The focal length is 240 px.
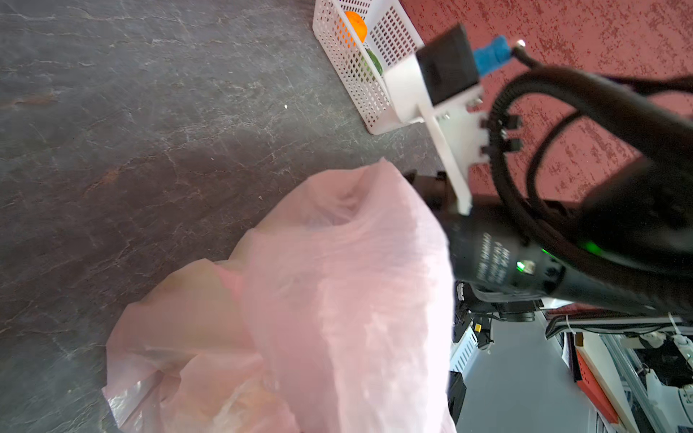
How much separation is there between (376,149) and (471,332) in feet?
1.35

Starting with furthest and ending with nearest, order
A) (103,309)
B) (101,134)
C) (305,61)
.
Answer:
(305,61) > (101,134) > (103,309)

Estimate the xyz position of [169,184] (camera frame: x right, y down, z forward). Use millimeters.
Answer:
(-214, -35, 299)

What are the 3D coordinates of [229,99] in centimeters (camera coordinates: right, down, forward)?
(-18.0, -16.9, 38.4)

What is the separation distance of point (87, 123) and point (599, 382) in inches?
48.72

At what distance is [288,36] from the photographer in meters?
0.51

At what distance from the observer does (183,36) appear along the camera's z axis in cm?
37.8

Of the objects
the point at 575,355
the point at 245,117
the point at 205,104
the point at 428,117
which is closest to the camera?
the point at 428,117

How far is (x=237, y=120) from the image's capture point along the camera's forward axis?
0.38m

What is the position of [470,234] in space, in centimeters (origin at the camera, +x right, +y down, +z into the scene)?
(7.4, 1.1, 14.3)

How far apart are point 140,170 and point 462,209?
34.4cm

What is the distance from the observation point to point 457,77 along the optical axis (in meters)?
0.13

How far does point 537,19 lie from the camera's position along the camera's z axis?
544 millimetres

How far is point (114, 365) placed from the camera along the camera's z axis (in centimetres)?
22.0

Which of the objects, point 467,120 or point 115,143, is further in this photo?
point 115,143

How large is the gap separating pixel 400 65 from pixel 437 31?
73.2 centimetres

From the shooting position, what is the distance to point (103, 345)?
0.23 metres

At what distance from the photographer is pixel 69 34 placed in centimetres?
29.5

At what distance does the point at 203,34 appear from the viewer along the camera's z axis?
0.40 metres

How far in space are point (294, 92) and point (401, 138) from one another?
0.29 meters

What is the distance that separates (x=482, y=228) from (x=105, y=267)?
337 millimetres

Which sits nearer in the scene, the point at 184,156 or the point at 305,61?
the point at 184,156

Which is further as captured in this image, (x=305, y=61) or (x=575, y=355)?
(x=575, y=355)
